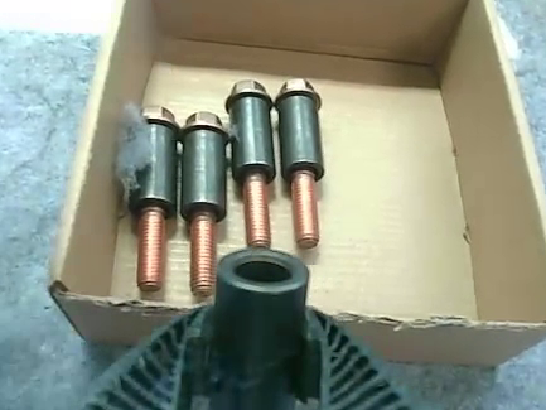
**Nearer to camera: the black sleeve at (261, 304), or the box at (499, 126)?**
The black sleeve

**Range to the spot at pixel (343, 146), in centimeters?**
24.9 centimeters

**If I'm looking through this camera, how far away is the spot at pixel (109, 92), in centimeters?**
19.3 centimeters

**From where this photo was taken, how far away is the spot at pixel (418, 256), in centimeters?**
22.5 centimeters

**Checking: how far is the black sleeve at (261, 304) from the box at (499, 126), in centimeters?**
14.9 centimeters

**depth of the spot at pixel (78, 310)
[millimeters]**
162 millimeters

